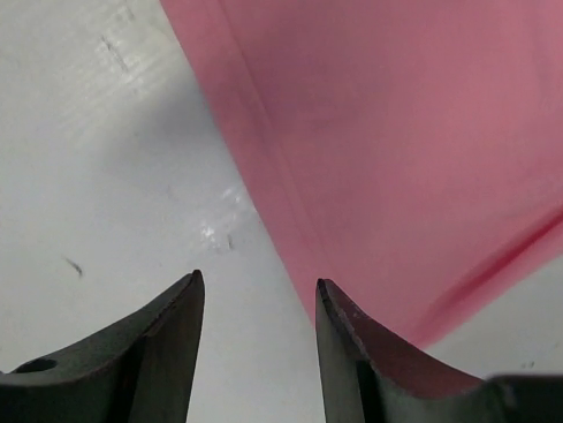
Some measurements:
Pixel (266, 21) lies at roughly 19.1 cm from the camera.
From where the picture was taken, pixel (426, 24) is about 19.8 cm away.
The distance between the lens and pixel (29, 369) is 7.1 cm.
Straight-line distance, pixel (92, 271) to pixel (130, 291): 2.2 cm.
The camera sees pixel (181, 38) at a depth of 19.0 cm.
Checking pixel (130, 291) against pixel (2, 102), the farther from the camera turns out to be pixel (130, 291).
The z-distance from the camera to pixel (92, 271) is 22.6 cm.
